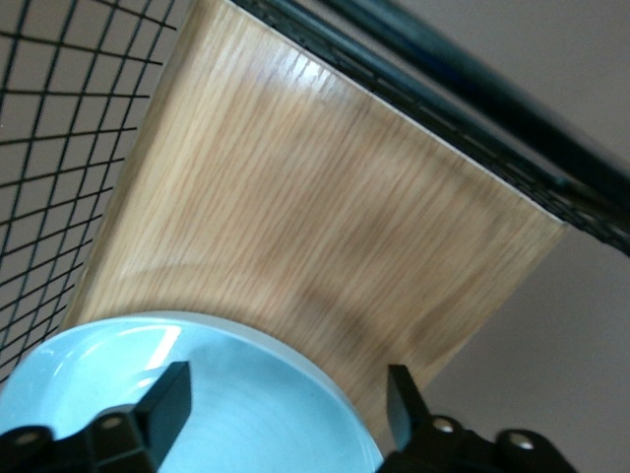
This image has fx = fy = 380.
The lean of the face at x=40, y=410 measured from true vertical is 62 degrees.
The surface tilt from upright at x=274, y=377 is 86 degrees.
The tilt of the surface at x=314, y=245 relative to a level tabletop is 0 degrees.
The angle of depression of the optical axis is 72 degrees.
